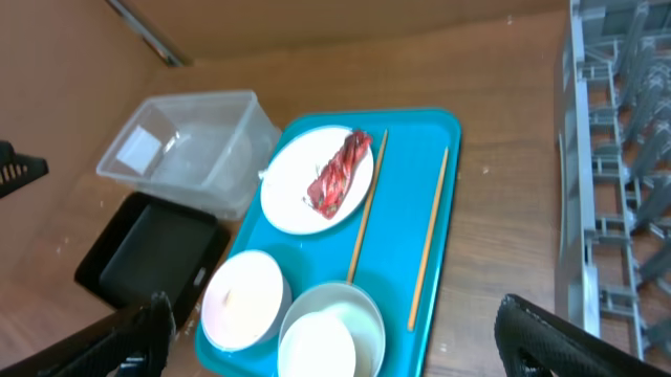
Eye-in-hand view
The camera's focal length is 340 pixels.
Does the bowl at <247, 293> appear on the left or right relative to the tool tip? left
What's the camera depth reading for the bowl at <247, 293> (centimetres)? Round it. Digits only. 46
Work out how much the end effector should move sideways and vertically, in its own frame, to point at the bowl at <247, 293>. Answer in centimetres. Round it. 12 left, 25 down
